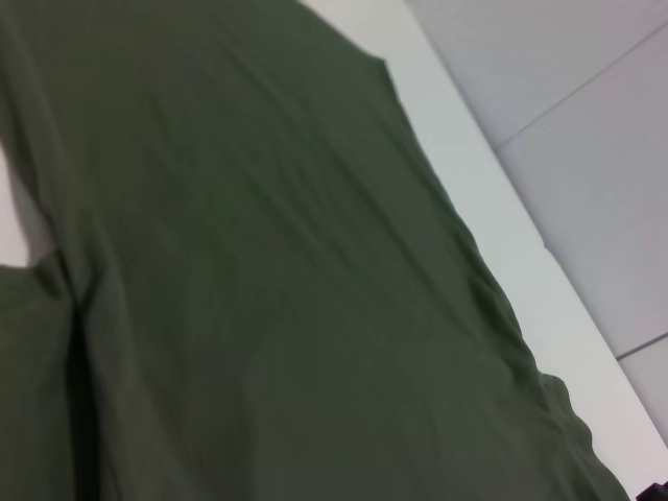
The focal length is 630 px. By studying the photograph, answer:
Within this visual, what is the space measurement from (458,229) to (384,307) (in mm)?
230

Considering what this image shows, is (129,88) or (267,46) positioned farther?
(267,46)

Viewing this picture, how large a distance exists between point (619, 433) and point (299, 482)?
1.722 feet

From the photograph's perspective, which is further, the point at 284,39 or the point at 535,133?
the point at 535,133

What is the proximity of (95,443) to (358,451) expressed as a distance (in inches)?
5.84

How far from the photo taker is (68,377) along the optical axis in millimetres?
222

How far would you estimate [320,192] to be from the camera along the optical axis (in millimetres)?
459

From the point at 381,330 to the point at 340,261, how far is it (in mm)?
53

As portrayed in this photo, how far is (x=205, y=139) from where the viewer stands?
0.381 m

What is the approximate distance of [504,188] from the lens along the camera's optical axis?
0.933 m

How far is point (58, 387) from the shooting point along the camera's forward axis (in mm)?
217

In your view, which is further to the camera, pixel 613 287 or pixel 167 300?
pixel 613 287

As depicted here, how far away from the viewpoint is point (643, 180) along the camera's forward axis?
876 millimetres

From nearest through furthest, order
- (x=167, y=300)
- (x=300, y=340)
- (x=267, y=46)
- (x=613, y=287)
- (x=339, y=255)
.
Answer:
(x=167, y=300) < (x=300, y=340) < (x=339, y=255) < (x=267, y=46) < (x=613, y=287)

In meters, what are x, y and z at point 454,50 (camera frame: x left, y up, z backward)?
(-0.218, 0.348, -1.091)

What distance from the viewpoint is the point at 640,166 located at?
882 millimetres

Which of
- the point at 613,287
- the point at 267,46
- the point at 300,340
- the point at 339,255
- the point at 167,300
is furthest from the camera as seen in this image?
the point at 613,287

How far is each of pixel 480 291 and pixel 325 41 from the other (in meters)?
0.310

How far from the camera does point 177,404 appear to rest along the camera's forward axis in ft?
0.811

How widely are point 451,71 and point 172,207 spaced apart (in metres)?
0.872

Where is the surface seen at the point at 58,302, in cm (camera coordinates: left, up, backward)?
(9.7, -1.7, -23.2)

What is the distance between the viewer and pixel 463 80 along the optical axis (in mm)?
1073

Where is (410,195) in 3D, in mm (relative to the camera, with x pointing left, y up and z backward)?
(-79, 55, -598)
